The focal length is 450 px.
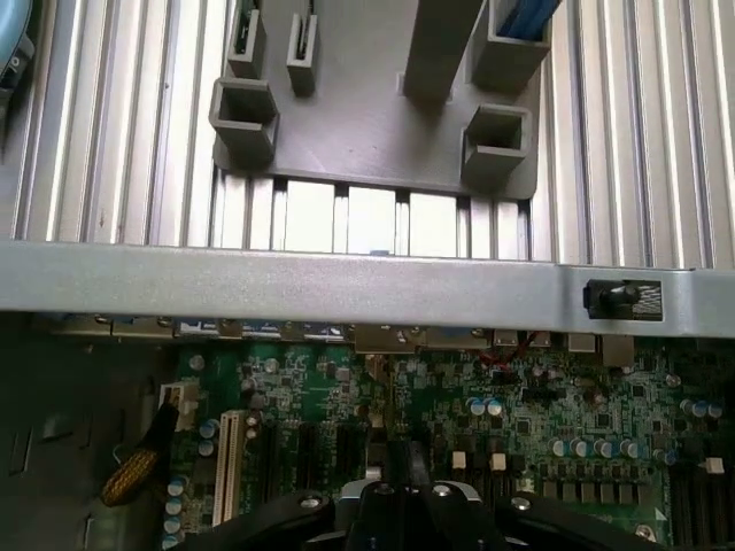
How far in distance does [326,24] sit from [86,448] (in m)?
0.283

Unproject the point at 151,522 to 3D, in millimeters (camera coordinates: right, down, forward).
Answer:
(-112, 126, 232)

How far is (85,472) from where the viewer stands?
0.182 m

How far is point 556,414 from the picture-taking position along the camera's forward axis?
25.2 centimetres

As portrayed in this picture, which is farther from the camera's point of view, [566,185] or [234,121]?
[566,185]

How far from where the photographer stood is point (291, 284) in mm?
106

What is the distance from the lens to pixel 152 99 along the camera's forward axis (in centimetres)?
29.9

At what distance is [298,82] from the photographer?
28.6cm

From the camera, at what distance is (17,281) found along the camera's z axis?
0.105m

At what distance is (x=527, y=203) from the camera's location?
29.8 centimetres

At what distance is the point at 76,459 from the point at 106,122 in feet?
0.727

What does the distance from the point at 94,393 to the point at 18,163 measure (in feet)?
0.623

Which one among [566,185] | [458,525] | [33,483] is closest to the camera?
[458,525]

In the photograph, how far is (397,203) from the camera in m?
0.293

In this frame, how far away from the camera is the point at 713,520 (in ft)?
0.799

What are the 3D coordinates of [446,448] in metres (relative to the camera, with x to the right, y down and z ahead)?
(0.044, 0.092, 0.248)

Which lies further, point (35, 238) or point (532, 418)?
point (35, 238)

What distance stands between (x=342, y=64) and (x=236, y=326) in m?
0.221

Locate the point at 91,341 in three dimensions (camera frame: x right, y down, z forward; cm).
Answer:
(-11.0, 2.4, 17.9)

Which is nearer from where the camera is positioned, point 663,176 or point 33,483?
point 33,483

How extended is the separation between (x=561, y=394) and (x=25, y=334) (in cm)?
24.9

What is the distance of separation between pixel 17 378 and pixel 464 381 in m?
0.202

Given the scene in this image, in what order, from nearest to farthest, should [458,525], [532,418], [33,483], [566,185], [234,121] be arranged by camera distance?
[458,525], [33,483], [532,418], [234,121], [566,185]
